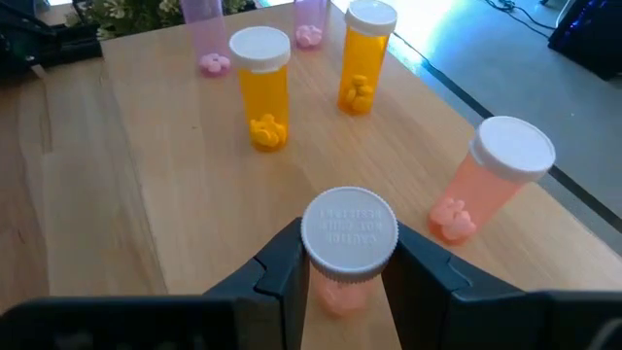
- the white cap at <348, 228> width estimate: 26 millimeters.
- measured depth of the pink white-capped bottle at <204, 18>: 192 millimeters.
- sensor-to-white cap at <348, 228> distance: 85 millimeters.
